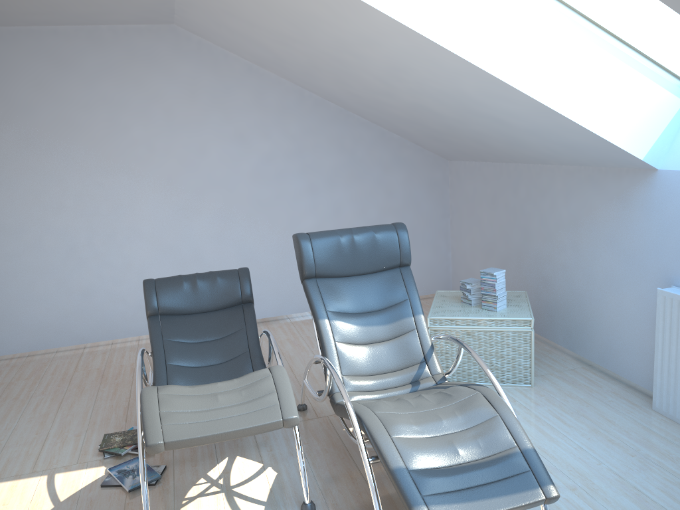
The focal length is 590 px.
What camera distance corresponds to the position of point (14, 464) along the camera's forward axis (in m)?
3.59

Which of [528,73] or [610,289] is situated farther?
[610,289]

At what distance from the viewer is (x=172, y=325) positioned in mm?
3913

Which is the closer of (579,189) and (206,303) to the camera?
(206,303)

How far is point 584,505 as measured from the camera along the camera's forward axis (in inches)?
113

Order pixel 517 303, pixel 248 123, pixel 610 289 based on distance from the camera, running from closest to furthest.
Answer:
1. pixel 610 289
2. pixel 517 303
3. pixel 248 123

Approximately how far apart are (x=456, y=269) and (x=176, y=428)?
4.53m

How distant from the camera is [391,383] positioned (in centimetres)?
342

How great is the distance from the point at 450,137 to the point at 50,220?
3699mm

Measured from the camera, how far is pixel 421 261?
6.49 meters

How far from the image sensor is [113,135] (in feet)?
17.8

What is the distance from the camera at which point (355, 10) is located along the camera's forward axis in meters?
3.14

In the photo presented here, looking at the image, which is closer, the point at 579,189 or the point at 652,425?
the point at 652,425

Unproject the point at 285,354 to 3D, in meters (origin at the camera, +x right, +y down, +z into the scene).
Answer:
(-0.48, 0.87, 5.13)

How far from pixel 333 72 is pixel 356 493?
314 cm

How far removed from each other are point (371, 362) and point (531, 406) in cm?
122

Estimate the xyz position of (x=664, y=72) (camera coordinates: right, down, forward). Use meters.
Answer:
(1.94, -1.10, 3.53)

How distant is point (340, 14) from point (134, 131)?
9.50 ft

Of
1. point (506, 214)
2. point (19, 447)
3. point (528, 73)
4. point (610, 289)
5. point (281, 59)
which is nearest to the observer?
point (528, 73)

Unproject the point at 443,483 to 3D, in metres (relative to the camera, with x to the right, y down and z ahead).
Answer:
(0.43, 0.94, 2.42)

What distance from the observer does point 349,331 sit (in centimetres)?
352

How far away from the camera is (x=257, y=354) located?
3759 millimetres

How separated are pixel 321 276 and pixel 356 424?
1.18 metres
